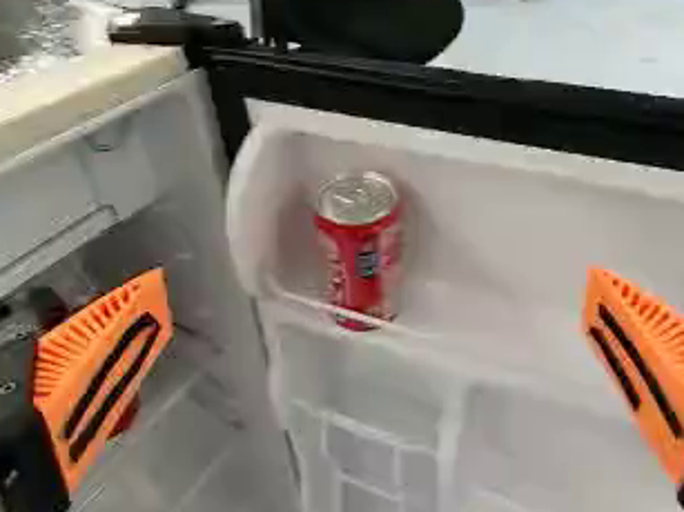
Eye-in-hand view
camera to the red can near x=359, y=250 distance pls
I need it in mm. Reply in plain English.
The distance from the camera to the red can near x=359, y=250 is 337 mm.

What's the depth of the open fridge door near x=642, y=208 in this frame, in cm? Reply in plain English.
From the viewpoint of this photo, the open fridge door near x=642, y=208 is 28.5 cm away.

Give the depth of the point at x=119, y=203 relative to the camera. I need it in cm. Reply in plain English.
The point at x=119, y=203 sits 47.6 cm from the camera.

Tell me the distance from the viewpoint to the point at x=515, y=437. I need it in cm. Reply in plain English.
The z-distance from the camera to the point at x=515, y=437 is 41.5 cm.

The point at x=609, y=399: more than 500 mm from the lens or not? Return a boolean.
False

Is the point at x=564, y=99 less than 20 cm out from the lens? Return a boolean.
False

